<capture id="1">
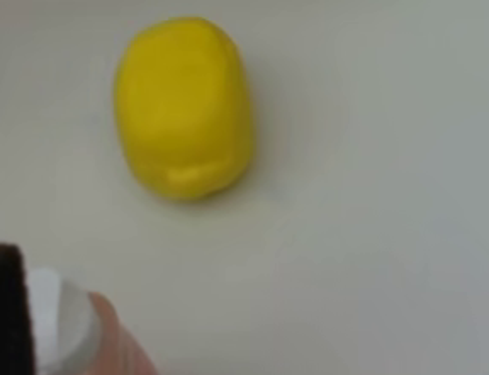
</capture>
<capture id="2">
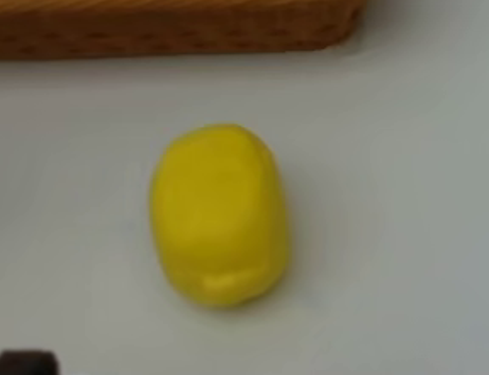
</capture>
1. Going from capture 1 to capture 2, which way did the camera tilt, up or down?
Up.
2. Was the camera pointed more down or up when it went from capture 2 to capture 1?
Down.
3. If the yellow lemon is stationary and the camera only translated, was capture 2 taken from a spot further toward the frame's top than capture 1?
Yes.
